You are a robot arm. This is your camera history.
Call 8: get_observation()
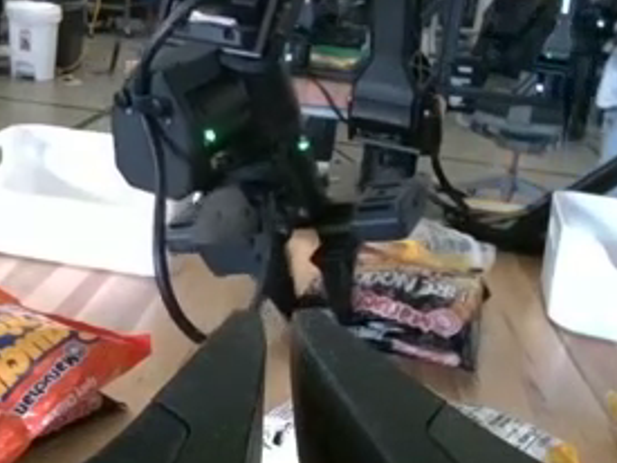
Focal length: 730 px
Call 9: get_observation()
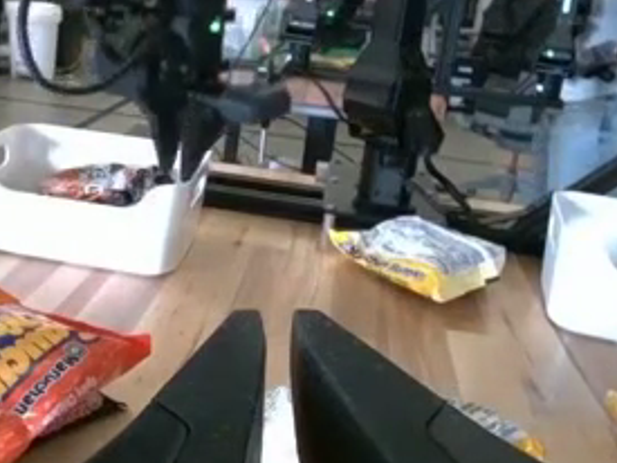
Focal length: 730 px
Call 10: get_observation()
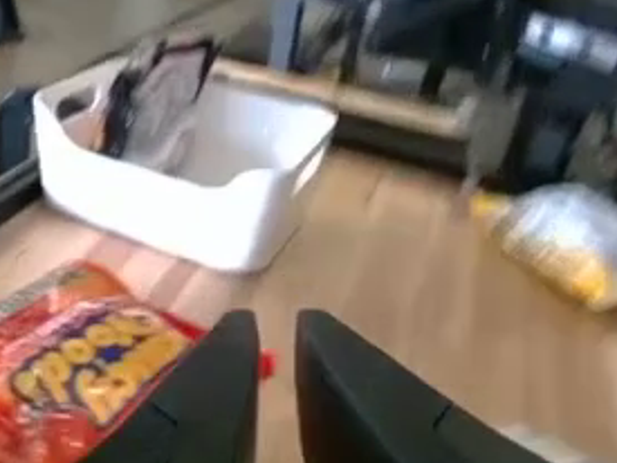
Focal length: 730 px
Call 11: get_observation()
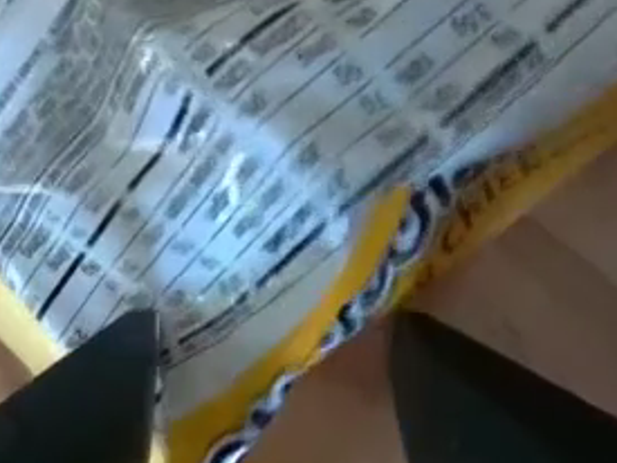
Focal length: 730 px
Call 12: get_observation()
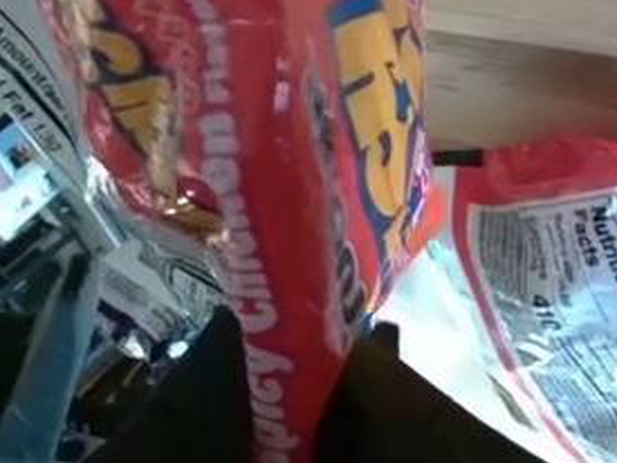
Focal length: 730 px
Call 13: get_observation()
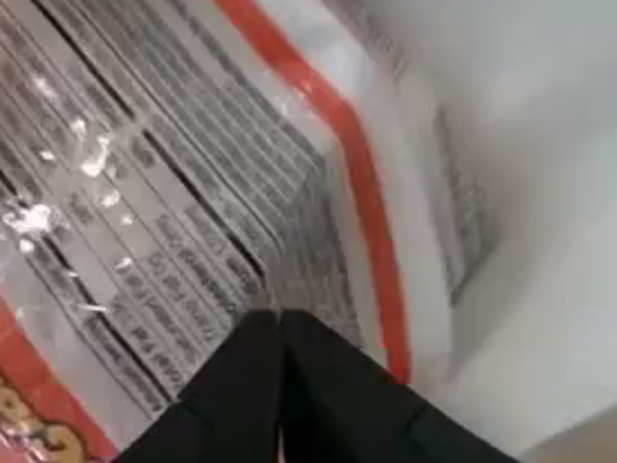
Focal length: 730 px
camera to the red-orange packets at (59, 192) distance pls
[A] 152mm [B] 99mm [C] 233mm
[B]
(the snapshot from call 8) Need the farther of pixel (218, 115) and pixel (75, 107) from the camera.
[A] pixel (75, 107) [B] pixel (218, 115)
[A]
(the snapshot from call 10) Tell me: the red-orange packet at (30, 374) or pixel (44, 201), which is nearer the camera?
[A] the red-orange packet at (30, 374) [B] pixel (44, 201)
[A]
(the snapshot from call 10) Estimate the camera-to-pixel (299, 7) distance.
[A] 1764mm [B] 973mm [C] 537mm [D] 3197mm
[A]
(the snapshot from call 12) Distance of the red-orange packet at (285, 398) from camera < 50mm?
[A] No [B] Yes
[A]
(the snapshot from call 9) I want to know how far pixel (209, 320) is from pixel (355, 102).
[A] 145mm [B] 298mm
[B]
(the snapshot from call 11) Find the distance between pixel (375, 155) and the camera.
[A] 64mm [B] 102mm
[B]
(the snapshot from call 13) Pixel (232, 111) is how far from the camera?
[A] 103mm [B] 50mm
[A]
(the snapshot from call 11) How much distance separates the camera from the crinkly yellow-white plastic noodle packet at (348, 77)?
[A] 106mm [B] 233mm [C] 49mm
[A]
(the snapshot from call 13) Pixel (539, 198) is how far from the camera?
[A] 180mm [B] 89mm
[A]
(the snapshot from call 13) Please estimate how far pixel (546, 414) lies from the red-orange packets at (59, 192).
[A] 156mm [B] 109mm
[A]
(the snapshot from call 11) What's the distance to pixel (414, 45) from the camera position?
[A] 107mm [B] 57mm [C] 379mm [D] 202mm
[A]
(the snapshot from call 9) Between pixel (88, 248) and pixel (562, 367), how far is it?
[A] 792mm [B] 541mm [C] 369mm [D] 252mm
[C]
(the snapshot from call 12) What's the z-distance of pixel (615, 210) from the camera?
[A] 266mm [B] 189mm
[B]
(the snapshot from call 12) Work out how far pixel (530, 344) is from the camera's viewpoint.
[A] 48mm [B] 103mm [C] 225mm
[C]
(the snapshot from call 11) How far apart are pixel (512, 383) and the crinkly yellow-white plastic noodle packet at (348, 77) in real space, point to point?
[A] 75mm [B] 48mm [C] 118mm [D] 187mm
[B]
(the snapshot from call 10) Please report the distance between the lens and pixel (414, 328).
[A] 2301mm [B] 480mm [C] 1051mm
[B]
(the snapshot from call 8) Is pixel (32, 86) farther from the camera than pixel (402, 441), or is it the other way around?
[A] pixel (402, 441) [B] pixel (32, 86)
[B]
